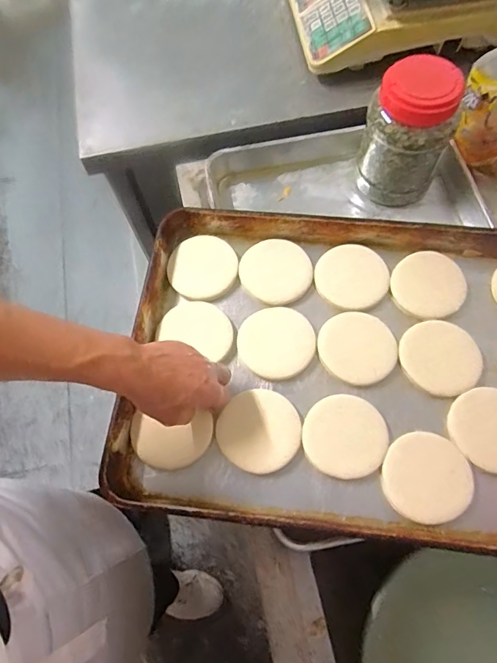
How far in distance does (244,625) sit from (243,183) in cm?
112.9

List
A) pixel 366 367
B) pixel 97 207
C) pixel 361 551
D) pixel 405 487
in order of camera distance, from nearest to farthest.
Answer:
pixel 405 487 < pixel 366 367 < pixel 361 551 < pixel 97 207

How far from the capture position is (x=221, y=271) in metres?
0.62

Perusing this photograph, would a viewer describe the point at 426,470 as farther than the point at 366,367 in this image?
No

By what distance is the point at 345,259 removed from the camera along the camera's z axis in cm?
63.3

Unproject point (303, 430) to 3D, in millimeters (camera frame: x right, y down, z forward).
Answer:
(67, 121, 531)

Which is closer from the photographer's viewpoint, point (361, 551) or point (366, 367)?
point (366, 367)

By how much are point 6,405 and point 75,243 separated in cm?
69.1

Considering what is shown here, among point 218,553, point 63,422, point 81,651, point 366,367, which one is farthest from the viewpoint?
point 63,422

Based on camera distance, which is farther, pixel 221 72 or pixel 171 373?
pixel 221 72

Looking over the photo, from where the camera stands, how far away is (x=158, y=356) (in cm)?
44.7

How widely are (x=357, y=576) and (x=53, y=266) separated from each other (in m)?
1.59

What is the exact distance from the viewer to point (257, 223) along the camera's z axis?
24.89 inches

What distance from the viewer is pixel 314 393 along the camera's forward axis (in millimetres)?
561

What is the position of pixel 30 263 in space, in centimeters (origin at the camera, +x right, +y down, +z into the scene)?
(-89.3, -27.8, 177.5)

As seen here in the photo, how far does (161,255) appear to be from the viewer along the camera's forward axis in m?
0.60

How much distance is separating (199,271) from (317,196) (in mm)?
272

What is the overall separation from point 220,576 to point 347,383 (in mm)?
922

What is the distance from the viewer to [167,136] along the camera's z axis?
2.545 feet

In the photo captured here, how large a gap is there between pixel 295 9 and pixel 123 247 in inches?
44.12

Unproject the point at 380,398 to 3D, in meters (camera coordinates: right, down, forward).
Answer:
(0.168, 0.086, 0.552)

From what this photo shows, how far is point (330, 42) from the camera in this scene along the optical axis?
804 mm

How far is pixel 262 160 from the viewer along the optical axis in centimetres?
76.2
